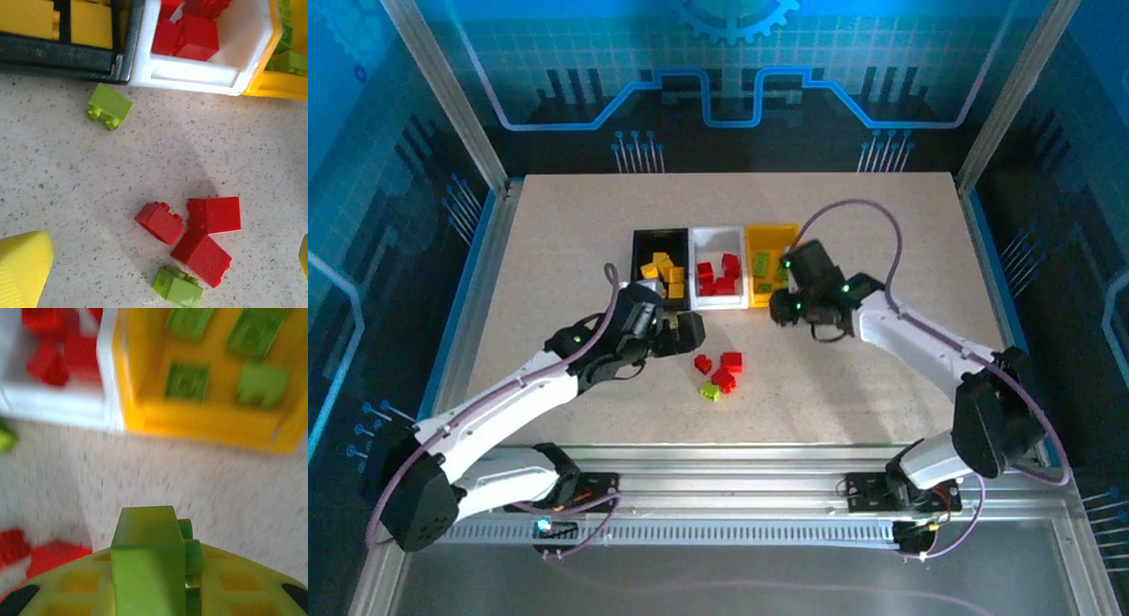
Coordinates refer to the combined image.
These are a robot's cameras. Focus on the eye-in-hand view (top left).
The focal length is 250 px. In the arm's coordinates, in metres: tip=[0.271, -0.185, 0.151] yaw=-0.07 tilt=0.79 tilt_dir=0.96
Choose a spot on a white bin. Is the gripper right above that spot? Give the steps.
White bin: pixel (191, 72)
Where the gripper would land: (102, 218)
Error right in the image ≈ 0.063 m
Error up in the image ≈ 0.131 m
Image right, in the arm's axes = (cos(yaw), sin(yaw)) = (cos(-0.07), sin(-0.07)) = (0.998, -0.070)
Image up, in the arm's axes = (-sin(yaw), cos(yaw)) = (0.070, 0.998)
Move = error right × image right + error up × image up = 0.063 × (0.998, -0.070) + 0.131 × (0.070, 0.998) = (0.072, 0.126) m
Goal = tip + move = (0.271, -0.185) + (0.072, 0.126) = (0.343, -0.059) m
Distance to move = √(0.072² + 0.126²) = 0.145 m
Lined up (within 0.02 m)? 0.145 ≥ 0.02, so no
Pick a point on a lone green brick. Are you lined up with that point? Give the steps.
Lone green brick: pixel (109, 106)
Where the gripper would land: (102, 218)
Error right in the image ≈ -0.006 m, ignoring height (the point only appears right of the landing spot because of the viewpoint)
Error up in the image ≈ 0.090 m
Image right, in the arm's axes = (cos(yaw), sin(yaw)) = (cos(-0.07), sin(-0.07)) = (0.998, -0.070)
Image up, in the arm's axes = (-sin(yaw), cos(yaw)) = (0.070, 0.998)
Move = error right × image right + error up × image up = -0.006 × (0.998, -0.070) + 0.090 × (0.070, 0.998) = (0.000, 0.090) m
Goal = tip + move = (0.271, -0.185) + (0.000, 0.090) = (0.271, -0.095) m
Distance to move = √(0.000² + 0.090²) = 0.090 m
Lined up (within 0.02 m)? 0.090 ≥ 0.02, so no
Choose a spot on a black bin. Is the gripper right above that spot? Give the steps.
Black bin: pixel (50, 56)
Where the gripper would land: (102, 218)
Error right in the image ≈ -0.052 m
Error up in the image ≈ 0.119 m
Image right, in the arm's axes = (cos(yaw), sin(yaw)) = (cos(-0.07), sin(-0.07)) = (0.998, -0.070)
Image up, in the arm's axes = (-sin(yaw), cos(yaw)) = (0.070, 0.998)
Move = error right × image right + error up × image up = -0.052 × (0.998, -0.070) + 0.119 × (0.070, 0.998) = (-0.044, 0.122) m
Goal = tip + move = (0.271, -0.185) + (-0.044, 0.122) = (0.227, -0.063) m
Distance to move = √((-0.044)² + 0.122²) = 0.130 m
Lined up (within 0.02 m)? 0.130 ≥ 0.02, so no
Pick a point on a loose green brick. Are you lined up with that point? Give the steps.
Loose green brick: pixel (177, 287)
Where the gripper would land: (102, 218)
Error right in the image ≈ 0.057 m
Error up in the image ≈ -0.053 m
Image right, in the arm's axes = (cos(yaw), sin(yaw)) = (cos(-0.07), sin(-0.07)) = (0.998, -0.070)
Image up, in the arm's axes = (-sin(yaw), cos(yaw)) = (0.070, 0.998)
Move = error right × image right + error up × image up = 0.057 × (0.998, -0.070) + (-0.053) × (0.070, 0.998) = (0.053, -0.057) m
Goal = tip + move = (0.271, -0.185) + (0.053, -0.057) = (0.324, -0.242) m
Distance to move = √(0.053² + (-0.057)²) = 0.078 m
Lined up (within 0.02 m)? 0.078 ≥ 0.02, so no
